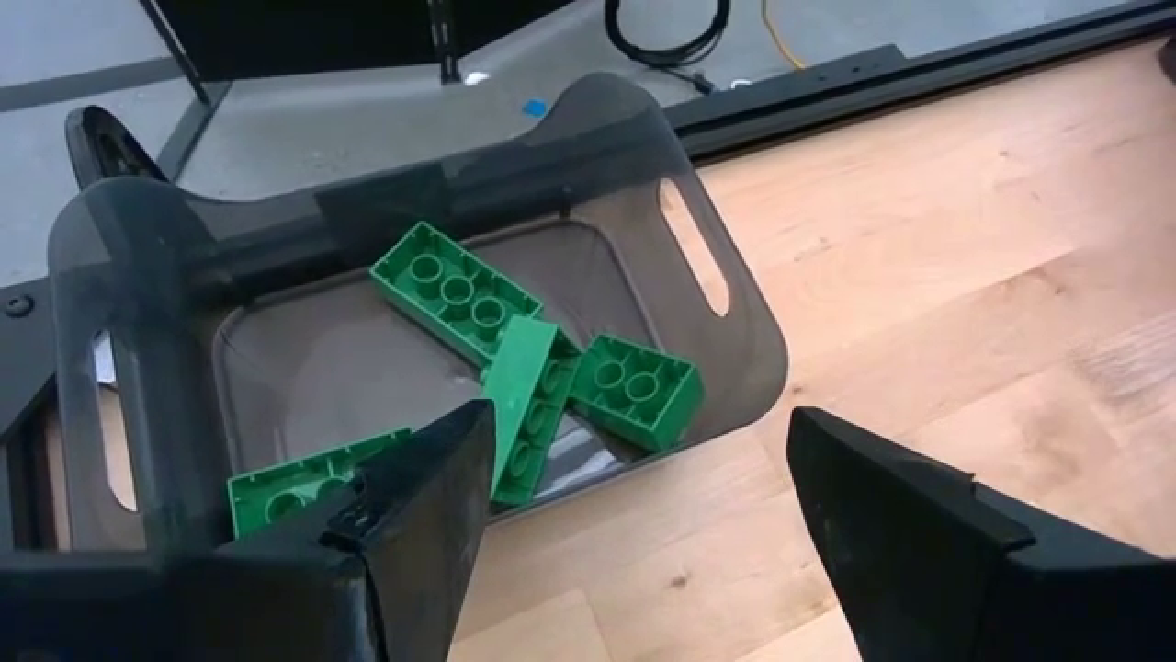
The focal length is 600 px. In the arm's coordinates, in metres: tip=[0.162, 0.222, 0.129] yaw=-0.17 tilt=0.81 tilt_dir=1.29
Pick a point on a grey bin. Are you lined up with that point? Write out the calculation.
Grey bin: at (724, 331)
Going straight down, the gripper lands at: (579, 541)
Error right in the image ≈ 0.048 m
Error up in the image ≈ 0.066 m
Image right, in the arm's axes = (cos(yaw), sin(yaw)) = (cos(-0.17), sin(-0.17)) = (0.986, -0.169)
Image up, in the arm's axes = (-sin(yaw), cos(yaw)) = (0.169, 0.986)
Move = error right · image right + error up · image up = 0.048 · (0.986, -0.169) + 0.066 · (0.169, 0.986) = (0.058, 0.057) m
Goal = tip + move = (0.162, 0.222) + (0.058, 0.057) = (0.220, 0.279) m
Distance to move = √(0.058² + 0.057²) = 0.081 m
Lined up (within 0.02 m)? 0.081 ≥ 0.02, so no
